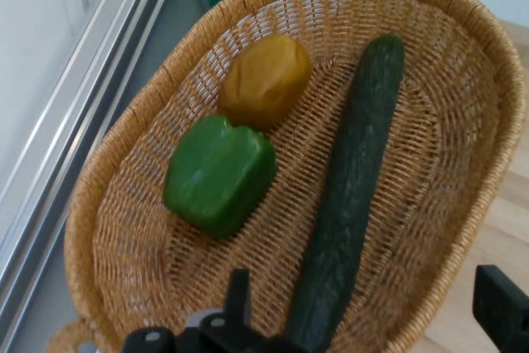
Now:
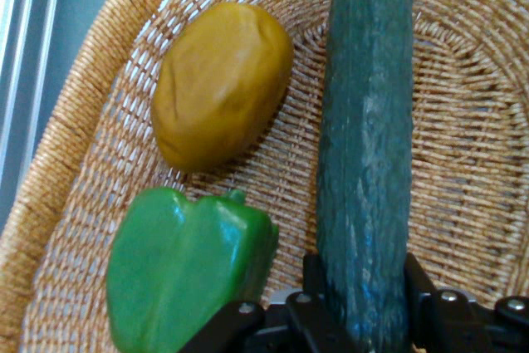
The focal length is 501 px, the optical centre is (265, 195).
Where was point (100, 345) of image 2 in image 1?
[146, 219]
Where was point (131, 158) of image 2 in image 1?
[195, 110]
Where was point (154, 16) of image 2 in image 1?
[233, 27]
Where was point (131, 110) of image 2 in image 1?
[203, 80]
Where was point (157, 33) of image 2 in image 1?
[231, 38]
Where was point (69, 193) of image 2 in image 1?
[156, 116]
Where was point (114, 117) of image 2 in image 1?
[193, 80]
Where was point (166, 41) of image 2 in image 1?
[235, 45]
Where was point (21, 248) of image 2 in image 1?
[122, 135]
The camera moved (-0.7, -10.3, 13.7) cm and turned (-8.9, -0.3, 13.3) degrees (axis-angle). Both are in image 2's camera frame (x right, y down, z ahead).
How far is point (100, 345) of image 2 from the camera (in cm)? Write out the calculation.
Match in image 1: (146, 219)
Lens distortion: small
With the camera's turn undone = (146, 219) rotated by (8.9, 0.3, -13.3) degrees = (148, 168)
Disparity in y = 168 - 345 = -177 px
Pixels from centre = 168 - 195 = -27 px
Depth = (focal length * move down - pixels from centre * move ahead) / disparity = (501 * (-10.3) - (-27) * 13.7) / (-177) = (-5160.3 - (-369.9)) / (-177) = -4790.4 / (-177) = 27.1 cm
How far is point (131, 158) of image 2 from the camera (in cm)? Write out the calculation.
Match in image 1: (195, 110)
Lens distortion: small
With the camera's turn undone = (195, 110) rotated by (8.9, 0.3, -13.3) degrees = (168, 47)
Disparity in y = 47 - 158 = -111 px
Pixels from centre = 47 - 195 = -148 px
Depth = (focal length * move down - pixels from centre * move ahead) / disparity = (501 * (-10.3) - (-148) * 13.7) / (-111) = (-5160.3 - (-2027.6)) / (-111) = -3132.7 / (-111) = 28.2 cm
